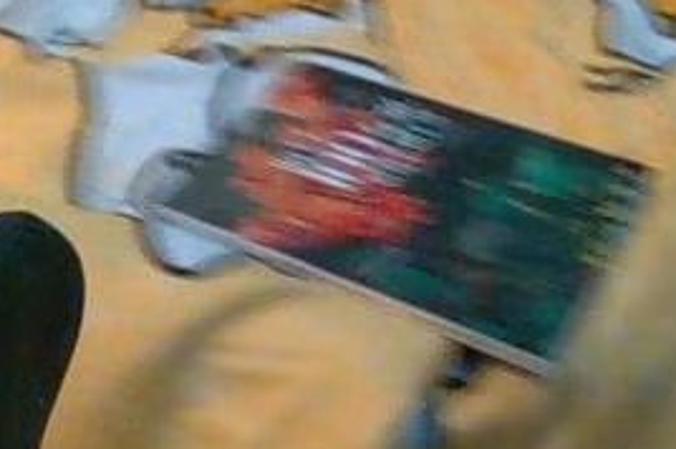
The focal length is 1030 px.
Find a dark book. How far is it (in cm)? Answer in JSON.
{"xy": [407, 195], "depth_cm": 48.0}
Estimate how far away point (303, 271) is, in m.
0.44
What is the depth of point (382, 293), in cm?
42.7
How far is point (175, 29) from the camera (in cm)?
66.3
